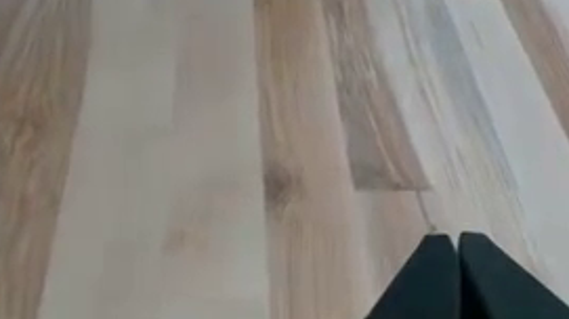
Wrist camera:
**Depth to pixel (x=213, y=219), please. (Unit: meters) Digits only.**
0.315

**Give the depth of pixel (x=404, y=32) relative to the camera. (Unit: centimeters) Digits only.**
43.2

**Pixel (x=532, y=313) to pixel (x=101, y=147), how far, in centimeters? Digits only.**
29.0

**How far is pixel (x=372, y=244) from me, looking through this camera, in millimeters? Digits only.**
312

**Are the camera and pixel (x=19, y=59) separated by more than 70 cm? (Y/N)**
N.

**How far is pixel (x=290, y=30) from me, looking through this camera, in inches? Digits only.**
16.5

